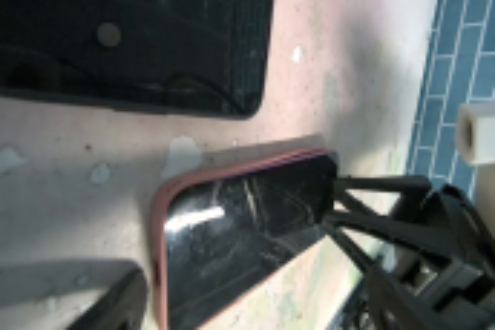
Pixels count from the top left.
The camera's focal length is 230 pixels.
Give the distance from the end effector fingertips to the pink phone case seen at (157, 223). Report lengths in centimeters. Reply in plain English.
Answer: Approximately 4.5 centimeters.
